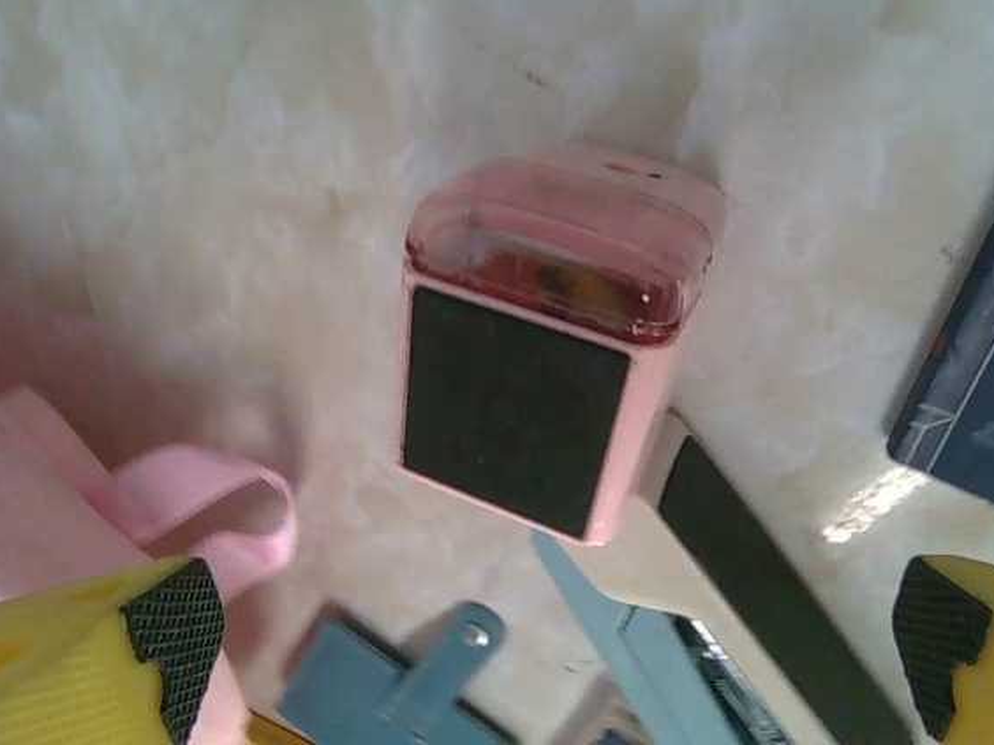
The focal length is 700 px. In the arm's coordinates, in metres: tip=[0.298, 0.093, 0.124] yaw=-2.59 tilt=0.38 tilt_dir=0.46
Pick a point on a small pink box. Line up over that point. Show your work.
Small pink box: at (545, 340)
Spot straight below the gripper: (639, 441)
Gap right in the picture ≈ -0.017 m
Gap up in the picture ≈ 0.018 m
Picture right, in the arm's axes = (cos(yaw), sin(yaw)) = (cos(-2.59), sin(-2.59)) = (-0.852, -0.524)
Picture up, in the arm's axes = (-sin(yaw), cos(yaw)) = (0.524, -0.852)
Move = gap right × picture right + gap up × picture up = -0.017 × (-0.852, -0.524) + 0.018 × (0.524, -0.852) = (0.024, -0.006) m
Goal = tip + move = (0.298, 0.093) + (0.024, -0.006) = (0.322, 0.087) m
Length of the move = √(0.024² + (-0.006)²) = 0.025 m
Lined up to begin with (within 0.02 m)? 0.025 ≥ 0.02, so no
